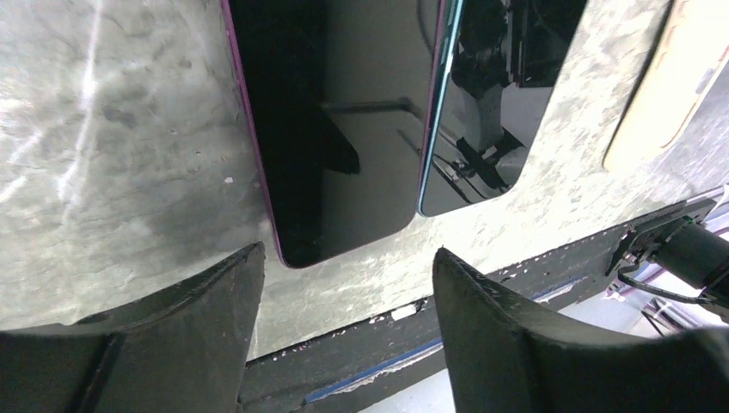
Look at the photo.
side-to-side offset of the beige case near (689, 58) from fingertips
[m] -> Right 0.210 m.
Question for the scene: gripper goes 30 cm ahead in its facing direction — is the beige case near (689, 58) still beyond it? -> No.
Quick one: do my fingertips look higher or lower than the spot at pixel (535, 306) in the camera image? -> Higher.
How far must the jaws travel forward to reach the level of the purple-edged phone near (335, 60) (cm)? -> 3.3 cm.
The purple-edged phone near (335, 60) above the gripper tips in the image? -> Yes.
